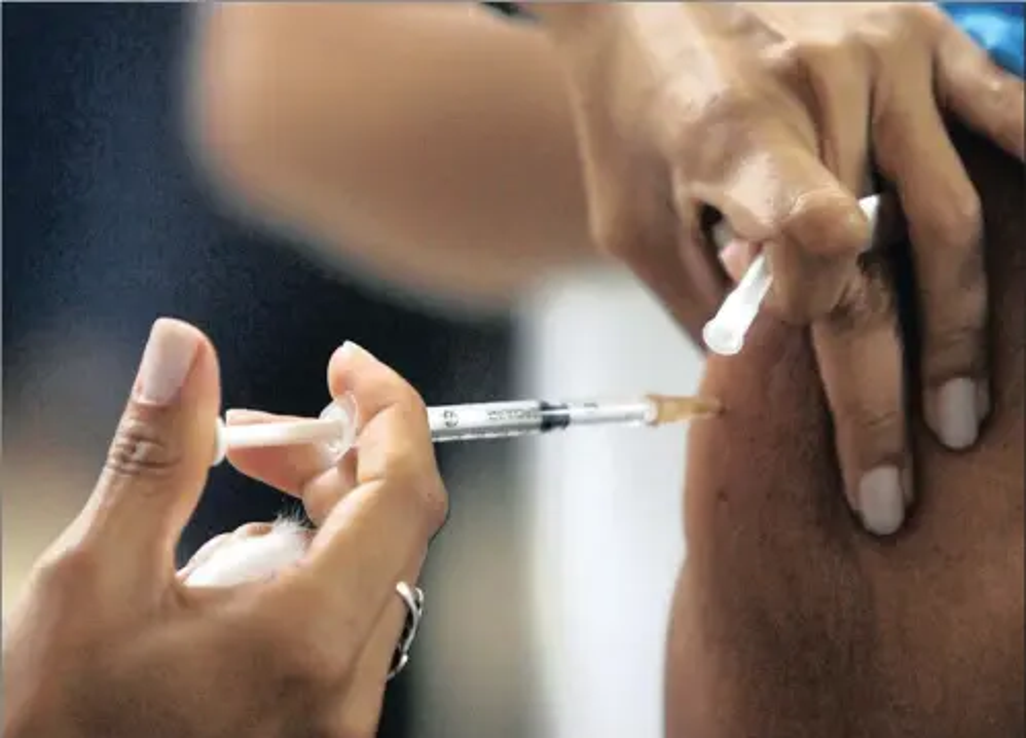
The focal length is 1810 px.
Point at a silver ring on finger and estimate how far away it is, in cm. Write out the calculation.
Location: (408, 625)
Endpoints: (393, 677), (414, 586)
Span in pixels = √((414 - 393)² + (677 - 586)²) = 93 px
Actual span ≈ 2.0 cm
Distance from the camera = focal length × actual span / span in pixels = 1810 × 2.0 / 93 = 38.9 cm
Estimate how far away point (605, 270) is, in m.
0.535
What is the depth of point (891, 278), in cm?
50.6
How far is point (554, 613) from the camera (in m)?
0.497
